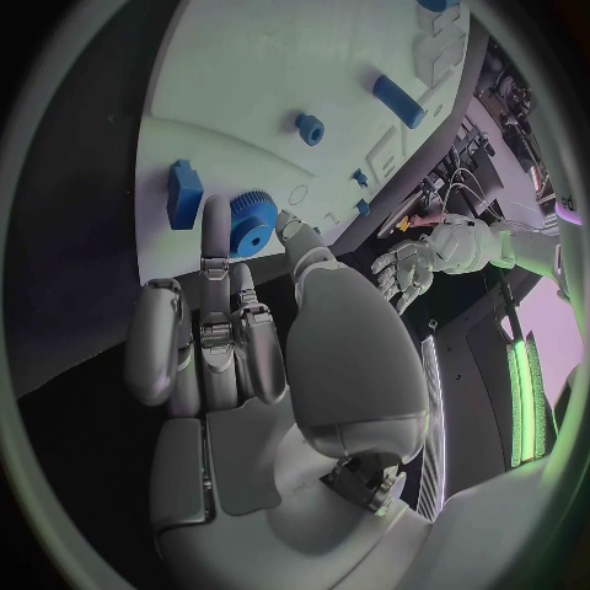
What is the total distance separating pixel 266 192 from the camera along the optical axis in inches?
5.19

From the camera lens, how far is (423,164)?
0.332 metres

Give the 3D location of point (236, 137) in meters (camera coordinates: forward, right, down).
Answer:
(0.069, -0.028, -0.066)

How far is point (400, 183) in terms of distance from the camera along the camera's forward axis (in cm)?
34.5

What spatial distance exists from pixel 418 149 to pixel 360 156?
8.88 inches

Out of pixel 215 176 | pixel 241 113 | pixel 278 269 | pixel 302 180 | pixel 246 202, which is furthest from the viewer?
pixel 278 269

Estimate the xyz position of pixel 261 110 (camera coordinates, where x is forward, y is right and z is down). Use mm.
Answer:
(62, -15, -74)

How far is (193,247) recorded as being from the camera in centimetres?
12.6

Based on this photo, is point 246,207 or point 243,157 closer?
point 243,157

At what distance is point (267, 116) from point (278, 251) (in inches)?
7.02

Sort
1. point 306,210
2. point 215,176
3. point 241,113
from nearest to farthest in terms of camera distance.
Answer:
point 241,113, point 215,176, point 306,210

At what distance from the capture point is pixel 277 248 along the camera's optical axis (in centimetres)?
23.6

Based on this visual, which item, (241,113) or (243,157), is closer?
(241,113)

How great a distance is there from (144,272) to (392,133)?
0.291 metres

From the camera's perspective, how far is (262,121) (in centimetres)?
6.7

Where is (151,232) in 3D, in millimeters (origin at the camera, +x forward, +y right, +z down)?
(86, -94, -34)

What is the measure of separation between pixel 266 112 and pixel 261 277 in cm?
25.0

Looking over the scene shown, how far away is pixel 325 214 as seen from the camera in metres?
0.242

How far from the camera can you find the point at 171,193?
2.65 inches

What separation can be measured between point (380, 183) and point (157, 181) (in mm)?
337

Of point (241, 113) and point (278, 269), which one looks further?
point (278, 269)

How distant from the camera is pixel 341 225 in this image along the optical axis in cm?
33.4

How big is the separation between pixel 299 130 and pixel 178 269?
13.6 centimetres
